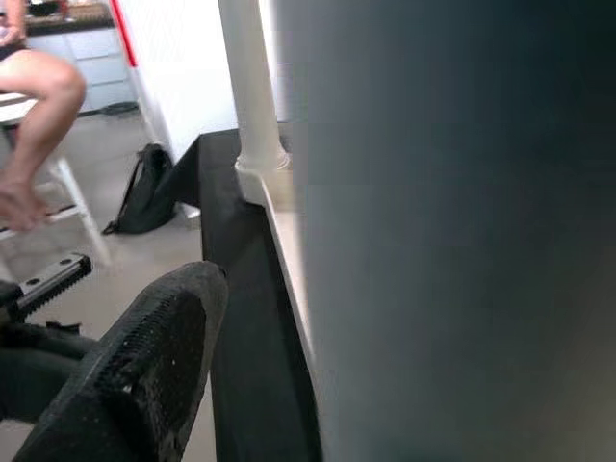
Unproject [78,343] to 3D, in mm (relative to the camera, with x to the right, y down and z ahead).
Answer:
(-115, 57, 193)

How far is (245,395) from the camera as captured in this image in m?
0.267

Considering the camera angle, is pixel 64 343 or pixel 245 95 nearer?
pixel 64 343

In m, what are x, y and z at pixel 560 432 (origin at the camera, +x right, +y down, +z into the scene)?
(0.039, 0.032, 0.061)

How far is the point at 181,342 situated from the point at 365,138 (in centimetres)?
5.0

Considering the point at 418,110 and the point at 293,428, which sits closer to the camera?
the point at 418,110

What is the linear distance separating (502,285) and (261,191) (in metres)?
0.406

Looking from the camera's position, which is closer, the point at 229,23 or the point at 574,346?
the point at 574,346

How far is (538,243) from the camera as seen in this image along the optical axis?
5.2 centimetres

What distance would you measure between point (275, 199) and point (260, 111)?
99 millimetres

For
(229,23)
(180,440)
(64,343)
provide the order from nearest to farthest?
(180,440), (64,343), (229,23)

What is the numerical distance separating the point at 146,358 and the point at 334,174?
0.044m

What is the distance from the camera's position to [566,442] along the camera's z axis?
0.205 feet

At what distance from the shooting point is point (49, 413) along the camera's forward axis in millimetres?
61

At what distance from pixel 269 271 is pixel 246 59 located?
8.65 inches

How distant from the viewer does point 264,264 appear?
1.232 feet

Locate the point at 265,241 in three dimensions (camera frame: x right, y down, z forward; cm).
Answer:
(-4.6, 1.3, 40.6)

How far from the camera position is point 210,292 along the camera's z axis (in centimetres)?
8.8

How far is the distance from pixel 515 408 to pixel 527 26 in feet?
0.173

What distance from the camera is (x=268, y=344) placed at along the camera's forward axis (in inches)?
11.83

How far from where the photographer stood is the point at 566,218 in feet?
0.163

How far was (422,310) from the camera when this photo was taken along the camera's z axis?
0.057m

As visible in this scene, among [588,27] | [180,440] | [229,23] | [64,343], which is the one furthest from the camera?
[229,23]
